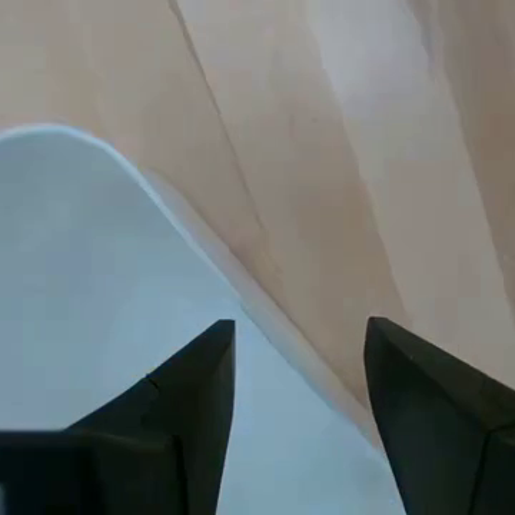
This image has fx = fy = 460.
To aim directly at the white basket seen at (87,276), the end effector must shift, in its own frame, down.
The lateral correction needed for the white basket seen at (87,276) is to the left.
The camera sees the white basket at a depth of 20 centimeters.
